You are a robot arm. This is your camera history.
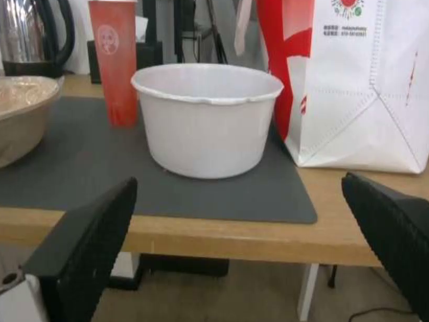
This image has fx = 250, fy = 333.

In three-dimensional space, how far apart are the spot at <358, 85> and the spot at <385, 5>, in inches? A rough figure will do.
about 3 inches

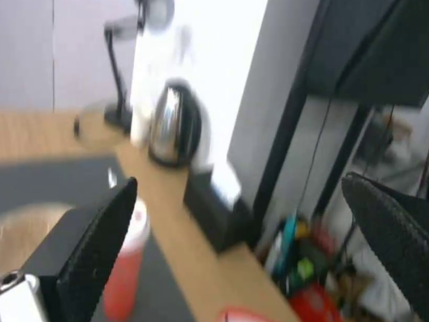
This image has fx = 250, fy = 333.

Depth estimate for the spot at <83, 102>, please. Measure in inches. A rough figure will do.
about 57 inches

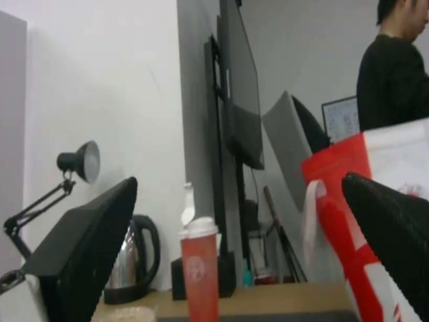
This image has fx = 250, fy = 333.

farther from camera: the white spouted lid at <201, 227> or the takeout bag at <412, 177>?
the white spouted lid

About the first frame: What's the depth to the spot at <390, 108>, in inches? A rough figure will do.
about 15 inches

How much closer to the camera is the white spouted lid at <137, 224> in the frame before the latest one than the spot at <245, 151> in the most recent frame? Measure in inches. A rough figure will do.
27 inches

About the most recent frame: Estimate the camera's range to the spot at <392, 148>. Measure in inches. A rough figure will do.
about 16 inches

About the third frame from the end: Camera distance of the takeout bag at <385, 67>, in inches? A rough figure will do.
about 14 inches

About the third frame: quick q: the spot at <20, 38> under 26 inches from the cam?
no

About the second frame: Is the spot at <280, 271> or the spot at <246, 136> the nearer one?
the spot at <246, 136>

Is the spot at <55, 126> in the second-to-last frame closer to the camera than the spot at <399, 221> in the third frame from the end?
no

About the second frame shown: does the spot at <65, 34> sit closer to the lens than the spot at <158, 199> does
no

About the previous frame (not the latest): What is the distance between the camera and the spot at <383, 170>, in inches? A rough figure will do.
about 67 inches

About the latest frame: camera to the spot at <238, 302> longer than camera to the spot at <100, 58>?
no

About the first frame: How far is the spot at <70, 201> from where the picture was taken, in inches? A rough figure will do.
about 12 inches

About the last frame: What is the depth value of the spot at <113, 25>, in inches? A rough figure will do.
about 47 inches

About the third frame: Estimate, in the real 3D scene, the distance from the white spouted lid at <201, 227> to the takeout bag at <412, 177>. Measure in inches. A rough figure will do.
about 15 inches

